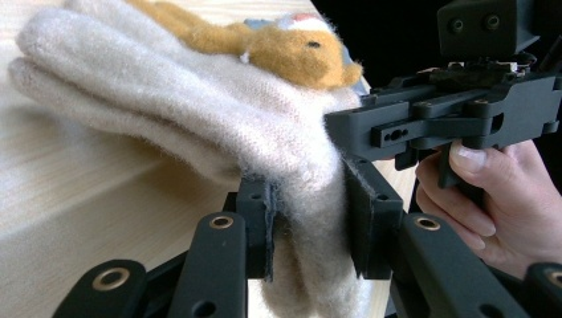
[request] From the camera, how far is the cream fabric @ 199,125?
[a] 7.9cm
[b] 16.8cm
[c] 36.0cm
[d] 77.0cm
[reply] a
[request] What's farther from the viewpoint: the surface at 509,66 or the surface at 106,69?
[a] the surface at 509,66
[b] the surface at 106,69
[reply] a
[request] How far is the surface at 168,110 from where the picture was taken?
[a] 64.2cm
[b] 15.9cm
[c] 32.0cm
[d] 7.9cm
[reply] d
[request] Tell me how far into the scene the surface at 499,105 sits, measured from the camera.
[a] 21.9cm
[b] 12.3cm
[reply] b
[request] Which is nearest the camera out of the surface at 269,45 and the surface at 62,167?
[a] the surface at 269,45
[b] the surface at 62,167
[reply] a
